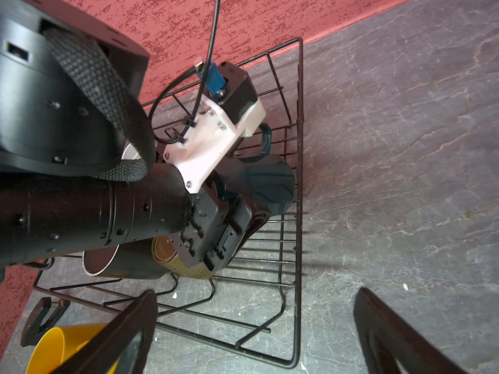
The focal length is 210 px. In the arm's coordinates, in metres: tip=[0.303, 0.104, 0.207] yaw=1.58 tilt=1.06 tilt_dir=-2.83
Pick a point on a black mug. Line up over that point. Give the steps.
Black mug: pixel (124, 263)
Spot straight below the gripper: (303, 306)
Error right in the image ≈ -0.238 m
Error up in the image ≈ 0.047 m
Image right, in the arm's axes = (cos(yaw), sin(yaw)) = (cos(1.58), sin(1.58)) = (-0.009, 1.000)
Image up, in the arm's axes = (-sin(yaw), cos(yaw)) = (-1.000, -0.009)
Move = error right × image right + error up × image up = -0.238 × (-0.009, 1.000) + 0.047 × (-1.000, -0.009) = (-0.045, -0.238) m
New position = tip + move = (0.303, 0.104) + (-0.045, -0.238) = (0.258, -0.134) m
Distance to move = √((-0.045)² + (-0.238)²) = 0.242 m
Lined up already (within 0.02 m)? 0.242 ≥ 0.02, so no
